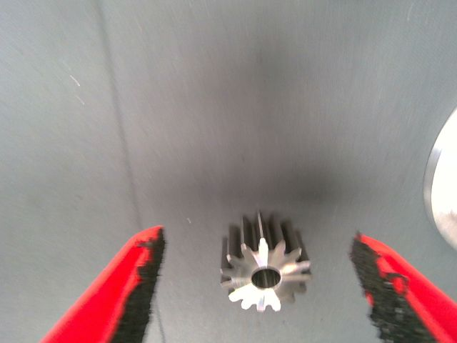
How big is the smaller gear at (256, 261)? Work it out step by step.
Actual size ≈ 4.7 cm
Endpoints: (222, 261), (309, 261)
Size in the image = 309 − 222 = 87 px
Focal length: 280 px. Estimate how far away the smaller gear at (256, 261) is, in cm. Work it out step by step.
Distance from the camera = focal length × actual size ÷ size in the image = 280 × 4.7 ÷ 87 = 15.1 cm
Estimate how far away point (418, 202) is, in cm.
16.9
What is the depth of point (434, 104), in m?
0.146
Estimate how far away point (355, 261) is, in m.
0.093
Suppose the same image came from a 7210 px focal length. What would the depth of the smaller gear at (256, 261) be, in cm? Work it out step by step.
Distance from the camera = focal length × actual size ÷ size in the image = 7210 × 4.7 ÷ 87 = 389.5 cm
